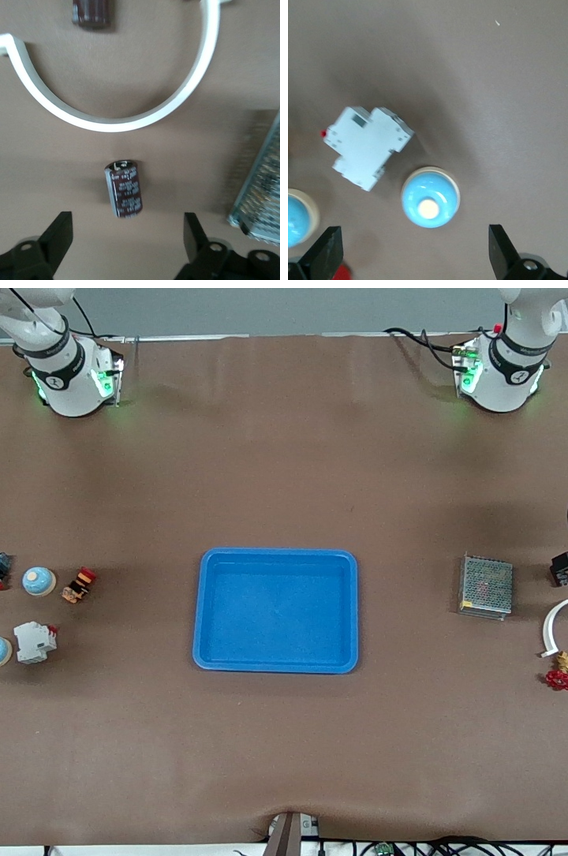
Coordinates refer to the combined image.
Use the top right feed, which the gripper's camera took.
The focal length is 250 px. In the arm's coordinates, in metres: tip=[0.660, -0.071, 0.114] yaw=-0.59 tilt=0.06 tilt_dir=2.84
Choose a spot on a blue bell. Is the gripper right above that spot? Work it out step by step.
Blue bell: pixel (430, 197)
Going straight down, the gripper lands at: (424, 187)
Offset right in the picture ~ 0.006 m
Offset up in the picture ~ -0.009 m
Picture right, in the arm's axes = (cos(yaw), sin(yaw)) = (cos(-0.59), sin(-0.59)) = (0.831, -0.556)
Picture up, in the arm's axes = (-sin(yaw), cos(yaw)) = (0.556, 0.831)
Move = offset right * picture right + offset up * picture up = 0.006 * (0.831, -0.556) + (-0.009) * (0.556, 0.831) = (0.000, -0.011) m
Target = tip + move = (0.660, -0.071) + (0.000, -0.011) = (0.660, -0.082) m
Distance to move = sqrt(0.000**2 + (-0.011)**2) = 0.011 m
Lined up (within 0.02 m)? 0.011 < 0.02, so yes
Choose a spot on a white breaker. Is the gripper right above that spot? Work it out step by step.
White breaker: pixel (367, 146)
Going straight down, the gripper lands at: (424, 187)
Offset right in the picture ~ -0.055 m
Offset up in the picture ~ 0.041 m
Picture right, in the arm's axes = (cos(yaw), sin(yaw)) = (cos(-0.59), sin(-0.59)) = (0.831, -0.556)
Picture up, in the arm's axes = (-sin(yaw), cos(yaw)) = (0.556, 0.831)
Move = offset right * picture right + offset up * picture up = -0.055 * (0.831, -0.556) + 0.041 * (0.556, 0.831) = (-0.023, 0.065) m
Target = tip + move = (0.660, -0.071) + (-0.023, 0.065) = (0.637, -0.006) m
Distance to move = sqrt((-0.023)**2 + 0.065**2) = 0.069 m
Lined up (within 0.02 m)? 0.069 >= 0.02, so no
